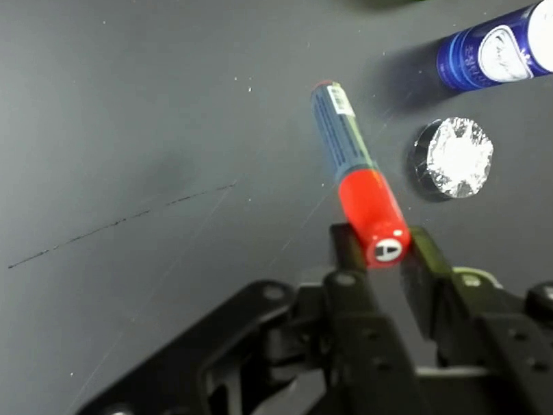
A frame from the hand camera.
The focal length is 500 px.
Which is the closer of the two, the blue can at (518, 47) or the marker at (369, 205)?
The marker.

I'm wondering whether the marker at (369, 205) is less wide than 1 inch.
Yes.

